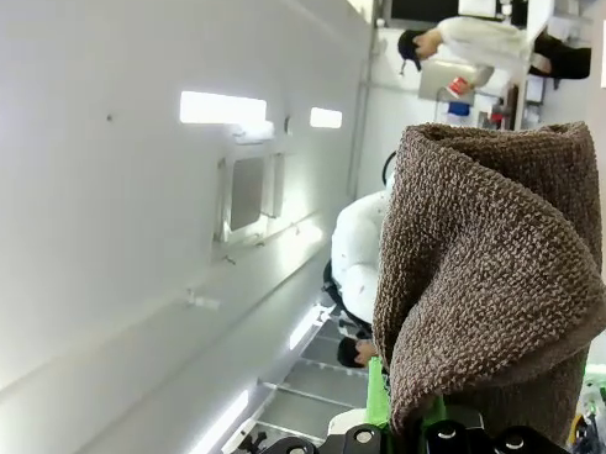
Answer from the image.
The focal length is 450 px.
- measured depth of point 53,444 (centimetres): 172
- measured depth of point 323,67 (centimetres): 432
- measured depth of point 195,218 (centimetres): 272
